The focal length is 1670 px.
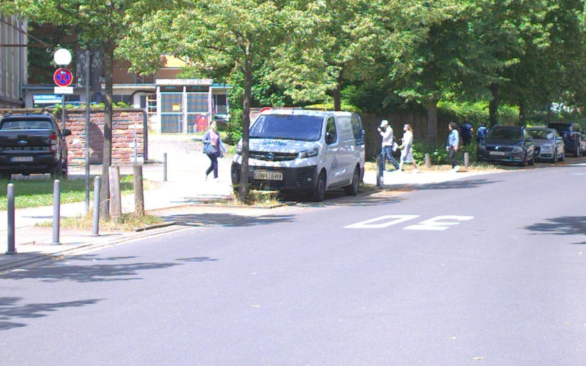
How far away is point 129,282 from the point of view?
16.0m

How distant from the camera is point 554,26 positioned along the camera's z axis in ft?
209

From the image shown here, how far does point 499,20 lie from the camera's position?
64.7 m

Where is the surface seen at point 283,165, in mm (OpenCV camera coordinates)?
(-204, -352, 34222)

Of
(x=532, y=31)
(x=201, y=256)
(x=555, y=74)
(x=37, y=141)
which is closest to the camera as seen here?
(x=201, y=256)

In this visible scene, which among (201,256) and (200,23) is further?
(200,23)

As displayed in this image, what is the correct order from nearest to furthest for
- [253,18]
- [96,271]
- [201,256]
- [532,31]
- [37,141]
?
[96,271]
[201,256]
[253,18]
[37,141]
[532,31]

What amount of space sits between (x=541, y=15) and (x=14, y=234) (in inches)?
1589

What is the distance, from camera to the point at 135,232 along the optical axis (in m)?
23.3

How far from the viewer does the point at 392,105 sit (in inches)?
2556

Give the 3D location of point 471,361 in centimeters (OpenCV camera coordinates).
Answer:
(112, 111, 1046)

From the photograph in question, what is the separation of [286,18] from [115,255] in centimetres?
1221

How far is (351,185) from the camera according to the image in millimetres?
35942

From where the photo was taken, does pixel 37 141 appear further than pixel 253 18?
Yes

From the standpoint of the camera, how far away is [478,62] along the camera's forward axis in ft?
182

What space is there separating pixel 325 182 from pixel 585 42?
116 ft

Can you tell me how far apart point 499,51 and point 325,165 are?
984 inches

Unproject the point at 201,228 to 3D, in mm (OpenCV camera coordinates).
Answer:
(-1388, 681, 25182)

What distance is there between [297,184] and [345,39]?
17.4 ft

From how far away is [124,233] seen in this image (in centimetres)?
2319

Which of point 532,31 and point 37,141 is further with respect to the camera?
point 532,31

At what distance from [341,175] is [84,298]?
2096cm

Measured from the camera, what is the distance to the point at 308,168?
34.1 metres
